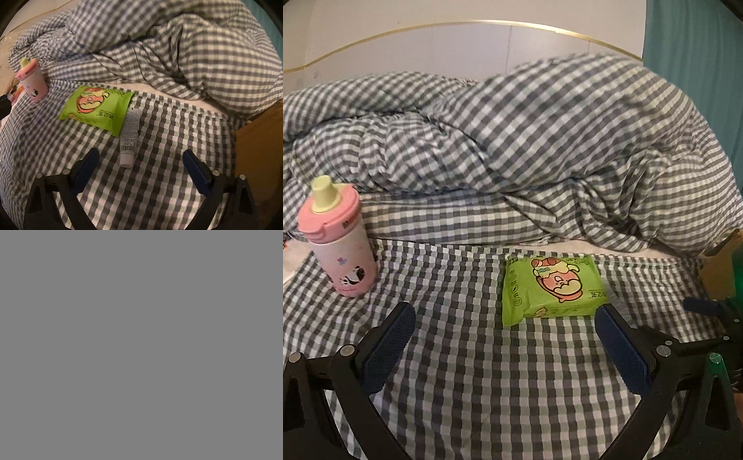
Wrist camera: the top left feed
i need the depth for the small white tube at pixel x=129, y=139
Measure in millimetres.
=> 168mm
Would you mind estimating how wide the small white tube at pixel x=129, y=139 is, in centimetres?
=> 2.8cm
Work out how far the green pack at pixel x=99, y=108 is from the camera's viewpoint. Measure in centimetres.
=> 17.2cm
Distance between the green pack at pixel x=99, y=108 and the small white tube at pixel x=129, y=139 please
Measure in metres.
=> 0.072m
